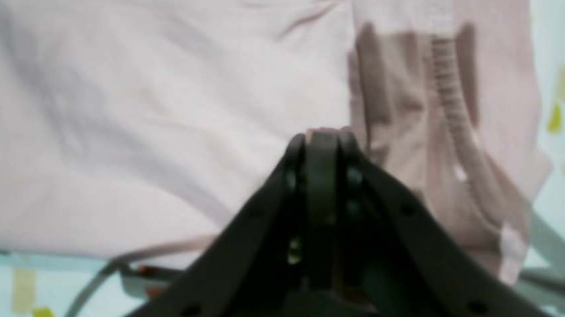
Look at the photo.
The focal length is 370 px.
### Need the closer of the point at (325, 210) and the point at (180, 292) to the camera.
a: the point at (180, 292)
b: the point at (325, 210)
a

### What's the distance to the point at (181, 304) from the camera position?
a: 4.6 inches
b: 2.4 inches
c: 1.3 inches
b

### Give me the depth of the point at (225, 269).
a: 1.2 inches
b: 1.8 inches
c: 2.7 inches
c

